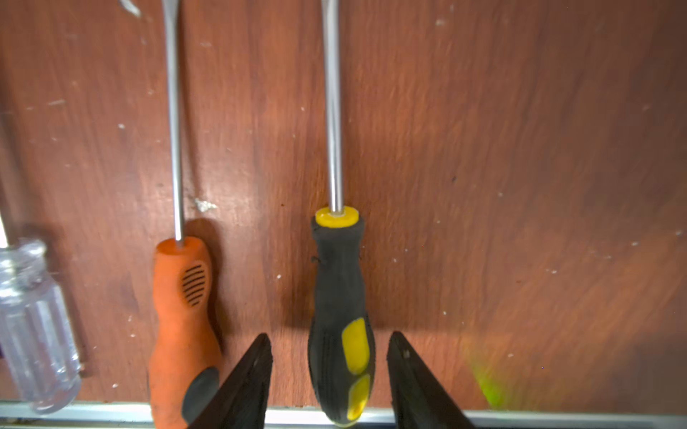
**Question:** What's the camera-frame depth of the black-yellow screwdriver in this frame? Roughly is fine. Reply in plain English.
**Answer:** It's roughly 8 cm from the lens.

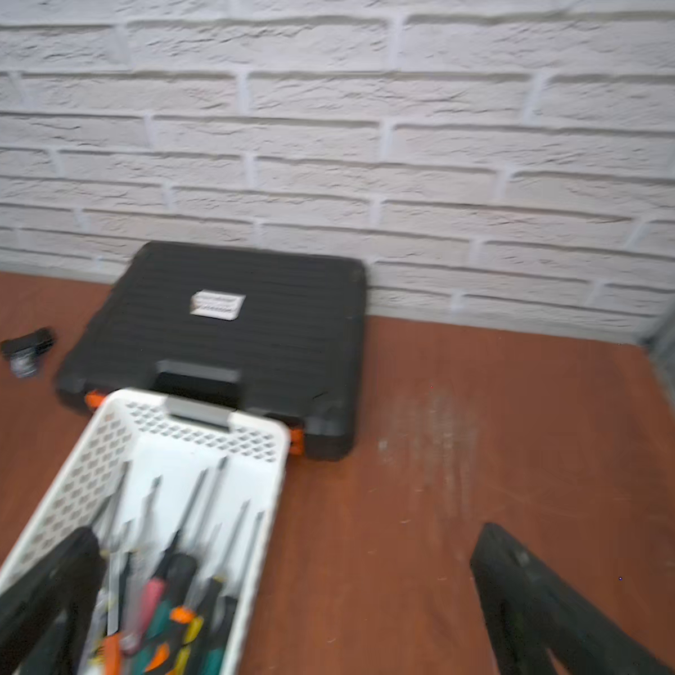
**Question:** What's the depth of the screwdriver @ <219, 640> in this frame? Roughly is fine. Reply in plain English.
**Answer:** It's roughly 33 cm from the lens.

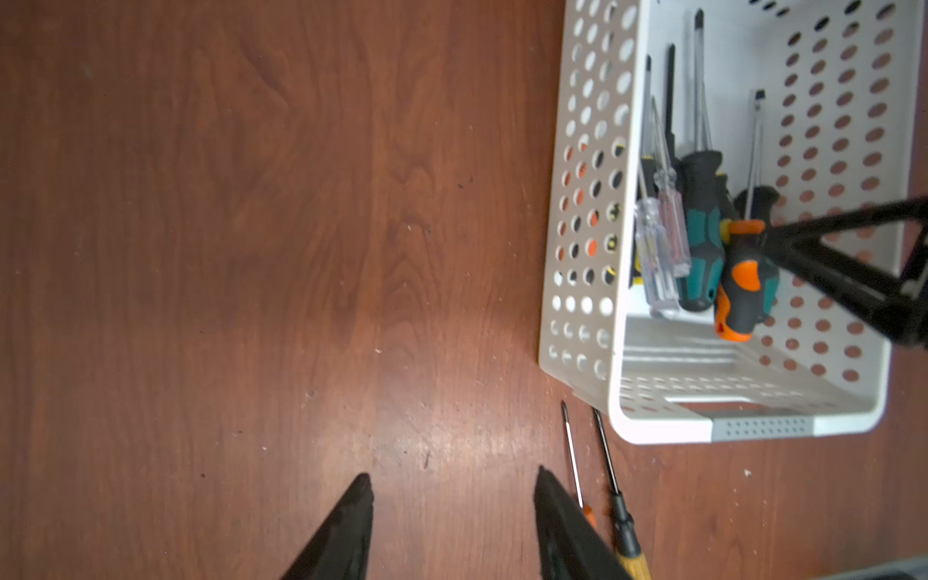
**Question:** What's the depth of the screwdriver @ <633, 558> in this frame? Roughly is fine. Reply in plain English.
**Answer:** It's roughly 24 cm from the lens.

